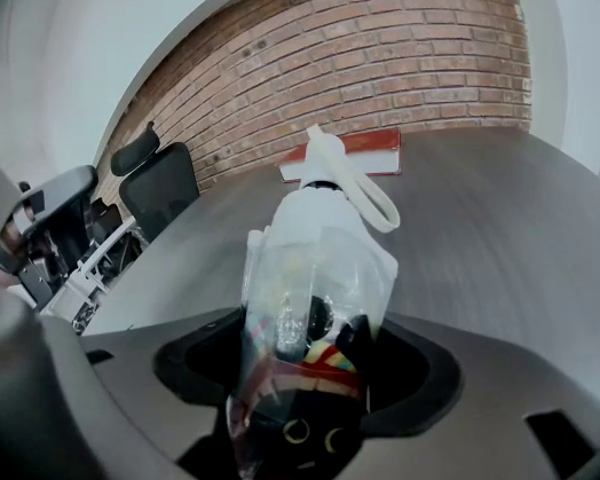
Comparing pixel x=251, y=119 with pixel x=192, y=311, the object at greater depth is pixel x=251, y=119.
Taking depth into account, pixel x=340, y=67 and pixel x=251, y=119 are 424mm apart.
The straight-line distance between pixel x=191, y=178 and pixel x=247, y=230 is 639mm.
The z-distance from the camera to pixel x=247, y=230 is 312mm.
